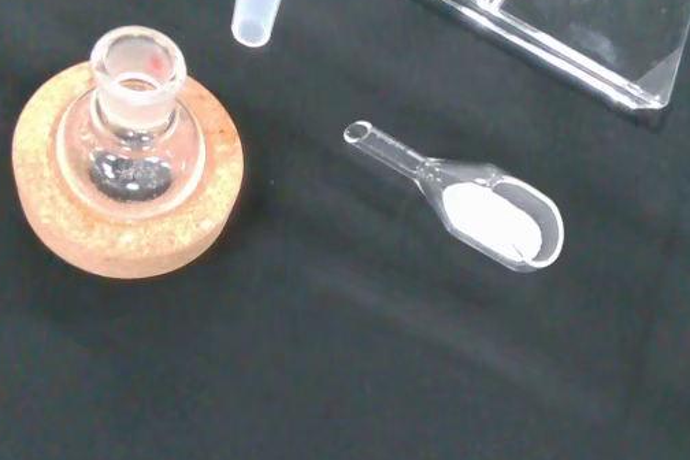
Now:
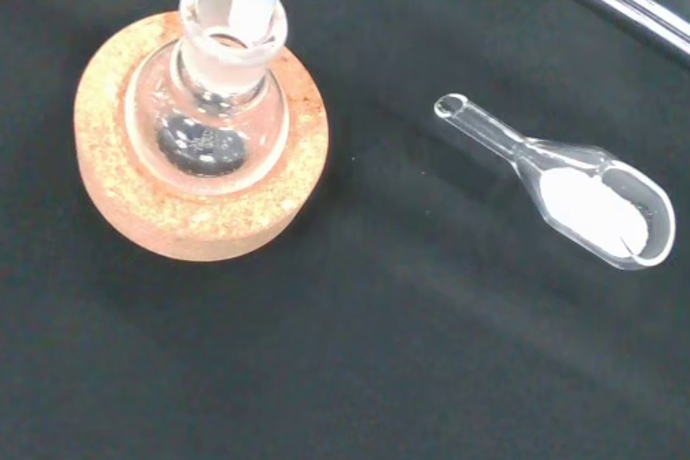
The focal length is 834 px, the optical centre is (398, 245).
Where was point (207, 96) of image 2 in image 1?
[129, 132]
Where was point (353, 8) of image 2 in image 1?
[269, 48]
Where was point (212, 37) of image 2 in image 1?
[122, 83]
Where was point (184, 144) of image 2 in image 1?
[112, 175]
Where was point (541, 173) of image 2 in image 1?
[443, 188]
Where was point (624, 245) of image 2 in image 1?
[516, 250]
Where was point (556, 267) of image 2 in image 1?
[460, 272]
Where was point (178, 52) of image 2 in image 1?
[96, 97]
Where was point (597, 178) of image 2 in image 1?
[491, 192]
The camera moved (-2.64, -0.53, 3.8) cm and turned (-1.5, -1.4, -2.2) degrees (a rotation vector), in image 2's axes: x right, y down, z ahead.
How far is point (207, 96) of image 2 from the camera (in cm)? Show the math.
Match in image 1: (129, 132)
Lens distortion: small
Corrected for the turn = (129, 132) rotated by (1.5, 1.4, 2.2) degrees = (155, 101)
Parallax in x = 155 − 207 = -52 px
Pixels from centre = 155 − 398 = -243 px
Depth = (focal length × move right − pixels from centre × move ahead) ÷ parallax = (834 × (-2.64) − (-243) × 3.8) ÷ (-52) = (-2201.76 − (-923.4)) ÷ (-52) = -1278.36 ÷ (-52) = 24.6 cm
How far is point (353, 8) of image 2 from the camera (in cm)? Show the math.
Match in image 1: (269, 48)
Lens distortion: small
Corrected for the turn = (269, 48) rotated by (1.5, 1.4, 2.2) degrees = (297, 21)
Parallax in x = 297 − 353 = -56 px
Pixels from centre = 297 − 398 = -101 px
Depth = (focal length × move right − pixels from centre × move ahead) ÷ parallax = (834 × (-2.64) − (-101) × 3.8) ÷ (-56) = (-2201.76 − (-383.8)) ÷ (-56) = -1817.96 ÷ (-56) = 32.5 cm
